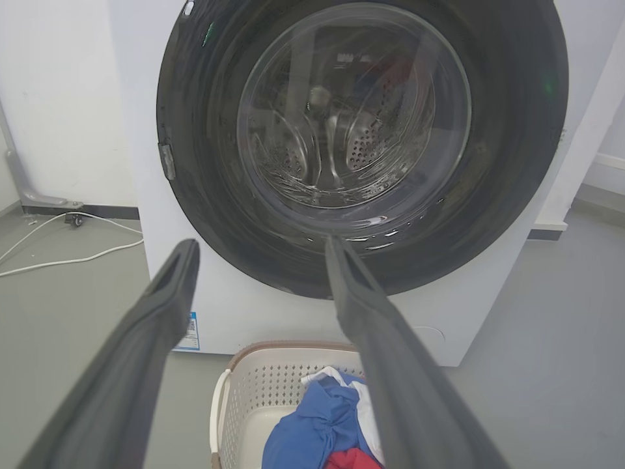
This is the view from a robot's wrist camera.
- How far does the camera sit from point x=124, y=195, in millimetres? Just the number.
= 1058
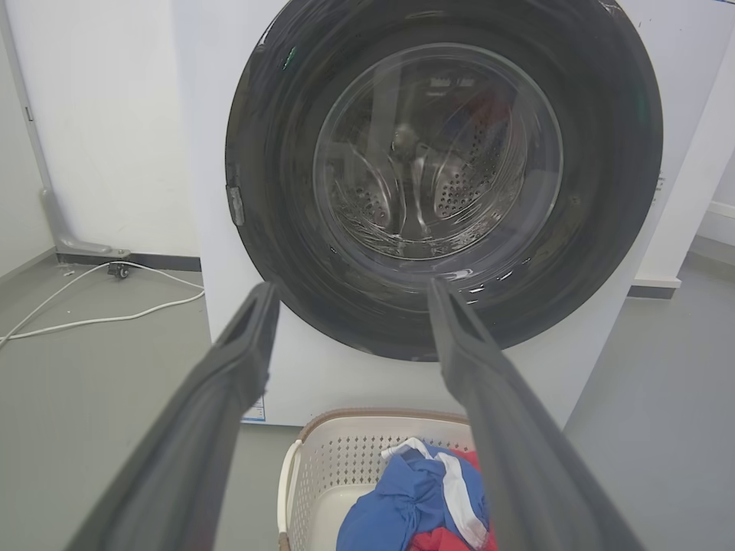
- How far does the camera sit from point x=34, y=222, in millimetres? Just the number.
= 1027
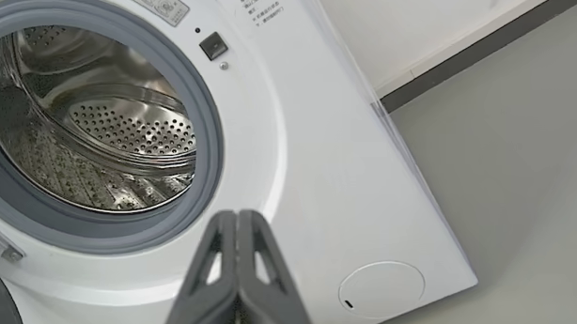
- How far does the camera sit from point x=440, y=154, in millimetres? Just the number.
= 942
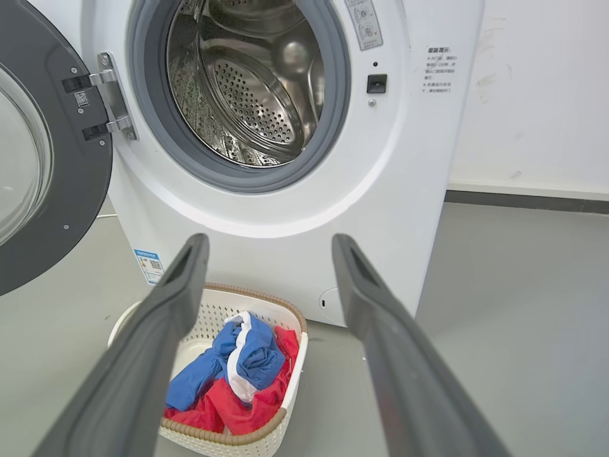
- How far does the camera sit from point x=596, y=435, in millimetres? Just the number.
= 502
